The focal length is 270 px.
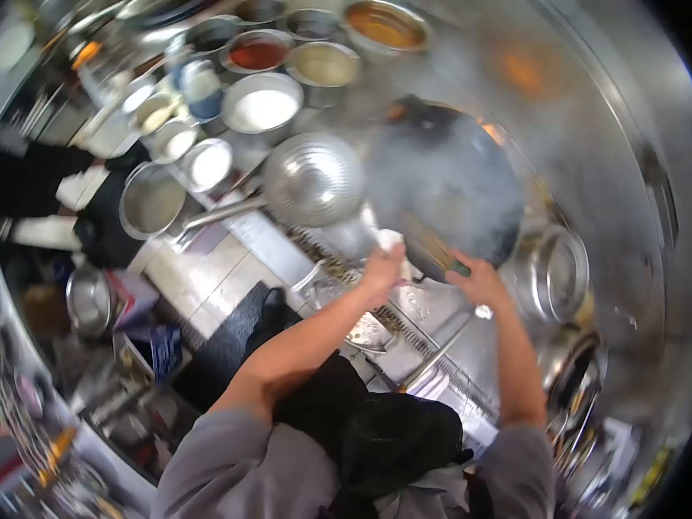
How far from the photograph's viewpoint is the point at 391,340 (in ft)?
2.15

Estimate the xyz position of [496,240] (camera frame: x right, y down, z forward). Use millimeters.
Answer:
(387, -46, 605)

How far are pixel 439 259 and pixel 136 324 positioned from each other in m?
1.37

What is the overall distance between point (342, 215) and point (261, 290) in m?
0.89

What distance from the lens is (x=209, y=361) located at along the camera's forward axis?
4.150ft

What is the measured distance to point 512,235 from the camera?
620 mm

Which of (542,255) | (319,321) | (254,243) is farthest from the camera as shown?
(542,255)

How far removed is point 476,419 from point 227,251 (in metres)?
1.43

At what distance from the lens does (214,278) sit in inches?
52.16

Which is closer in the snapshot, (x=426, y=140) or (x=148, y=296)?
(x=426, y=140)

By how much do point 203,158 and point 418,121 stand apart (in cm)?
53.2

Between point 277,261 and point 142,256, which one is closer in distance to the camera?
point 277,261

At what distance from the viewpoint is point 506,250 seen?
61.6 cm

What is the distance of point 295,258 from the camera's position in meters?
0.62

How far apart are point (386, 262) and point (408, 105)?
0.45 meters

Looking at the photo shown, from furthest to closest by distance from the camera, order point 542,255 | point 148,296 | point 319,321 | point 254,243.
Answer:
point 148,296, point 542,255, point 254,243, point 319,321

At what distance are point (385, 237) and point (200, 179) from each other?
0.41 metres

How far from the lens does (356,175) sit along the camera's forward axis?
618mm

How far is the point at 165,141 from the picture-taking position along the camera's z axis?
1.607ft

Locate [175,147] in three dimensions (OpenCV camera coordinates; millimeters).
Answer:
(-401, -271, 498)

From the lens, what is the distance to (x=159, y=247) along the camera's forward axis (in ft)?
4.04

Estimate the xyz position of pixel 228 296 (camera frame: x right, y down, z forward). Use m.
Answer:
(-0.631, 0.202, 1.335)
